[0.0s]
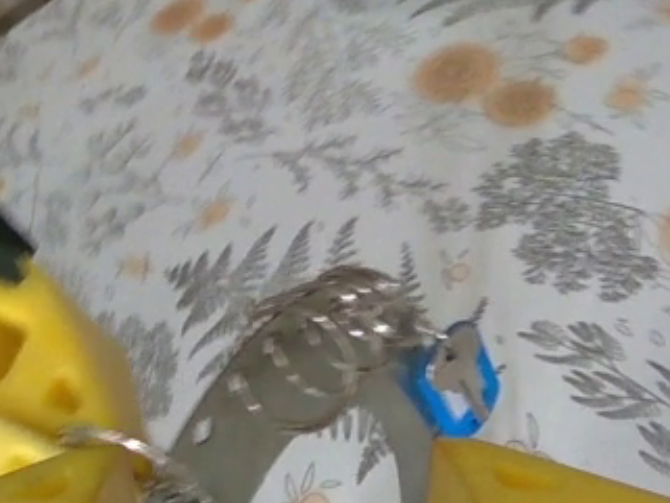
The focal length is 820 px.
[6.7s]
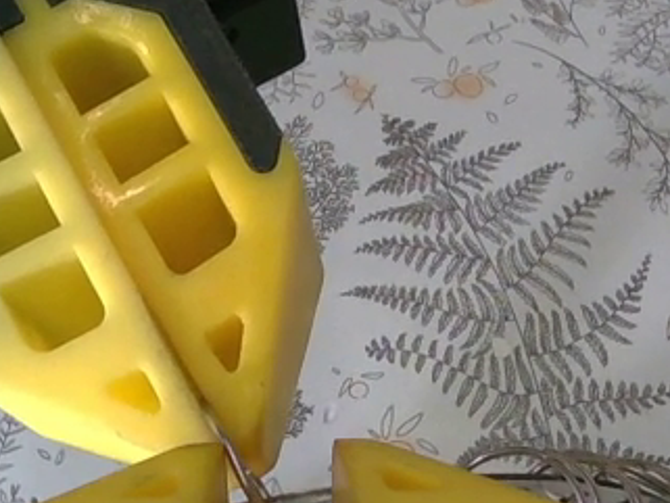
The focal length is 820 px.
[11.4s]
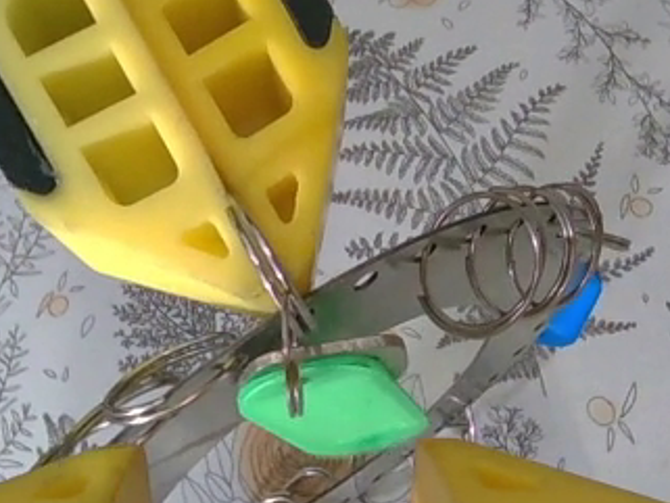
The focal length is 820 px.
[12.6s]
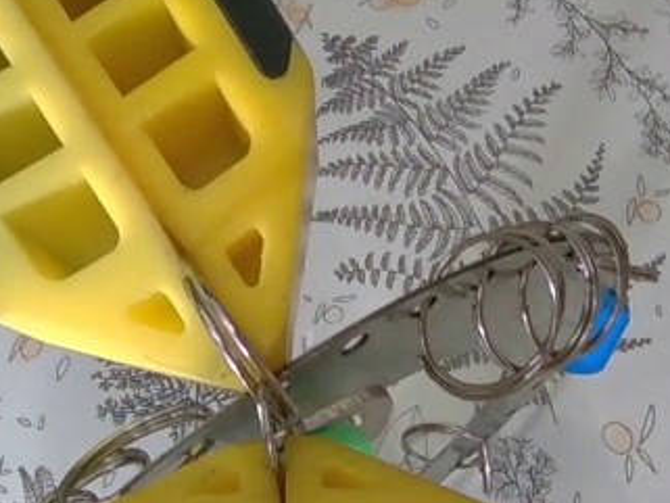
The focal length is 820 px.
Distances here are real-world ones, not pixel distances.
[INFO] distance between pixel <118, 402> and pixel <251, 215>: 17.4 centimetres.
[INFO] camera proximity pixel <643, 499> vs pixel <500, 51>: Pixel <643, 499>.
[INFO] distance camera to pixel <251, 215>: 9.7 centimetres.
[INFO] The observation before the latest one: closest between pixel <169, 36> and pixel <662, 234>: Pixel <169, 36>.
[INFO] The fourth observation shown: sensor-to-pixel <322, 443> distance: 8.9 centimetres.
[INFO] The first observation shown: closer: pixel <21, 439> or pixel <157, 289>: Pixel <21, 439>.
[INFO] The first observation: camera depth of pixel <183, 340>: 33.6 centimetres.
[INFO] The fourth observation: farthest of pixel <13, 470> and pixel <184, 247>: Pixel <13, 470>.
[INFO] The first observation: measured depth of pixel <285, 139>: 39.5 centimetres.
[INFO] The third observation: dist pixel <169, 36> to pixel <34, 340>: 19.7 centimetres.
